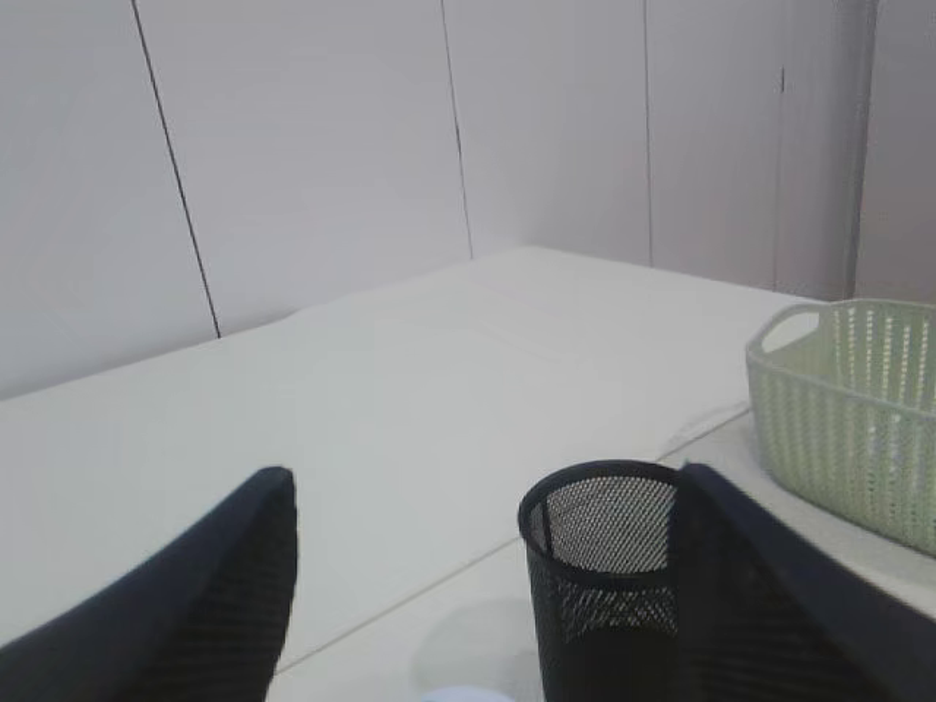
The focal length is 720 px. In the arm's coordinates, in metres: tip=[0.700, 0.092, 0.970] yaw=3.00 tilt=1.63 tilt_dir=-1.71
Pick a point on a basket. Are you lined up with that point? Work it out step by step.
Basket: pixel (843, 395)
Going straight down, the gripper lands: below the image
Offset right in the image ≈ 0.188 m
Offset up in the image ≈ 0.260 m
Image right, in the arm's axes = (cos(yaw), sin(yaw)) = (cos(3.00), sin(3.00)) = (-0.990, 0.141)
Image up, in the arm's axes = (-sin(yaw), cos(yaw)) = (-0.141, -0.990)
Move = offset right × image right + offset up × image up = 0.188 × (-0.990, 0.141) + 0.260 × (-0.141, -0.990) = (-0.223, -0.231) m
Target = tip + move = (0.700, 0.092) + (-0.223, -0.231) = (0.477, -0.139) m
Distance to move = √((-0.223)² + (-0.231)²) = 0.321 m
Lined up (within 0.02 m)? 0.321 ≥ 0.02, so no
